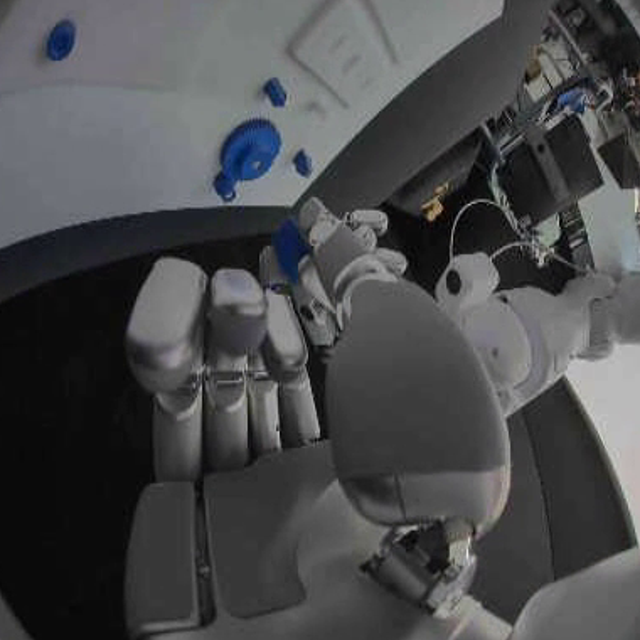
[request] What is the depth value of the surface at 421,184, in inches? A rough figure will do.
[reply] 47 in from the camera.
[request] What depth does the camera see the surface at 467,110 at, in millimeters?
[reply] About 335 mm from the camera.
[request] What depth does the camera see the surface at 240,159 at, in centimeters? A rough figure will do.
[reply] Somewhere near 18 cm.
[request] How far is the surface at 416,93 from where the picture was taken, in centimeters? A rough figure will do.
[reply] Roughly 24 cm from the viewpoint.
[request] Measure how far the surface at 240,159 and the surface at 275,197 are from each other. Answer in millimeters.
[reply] It comes to 128 mm.
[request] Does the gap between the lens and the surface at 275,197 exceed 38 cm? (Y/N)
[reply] N
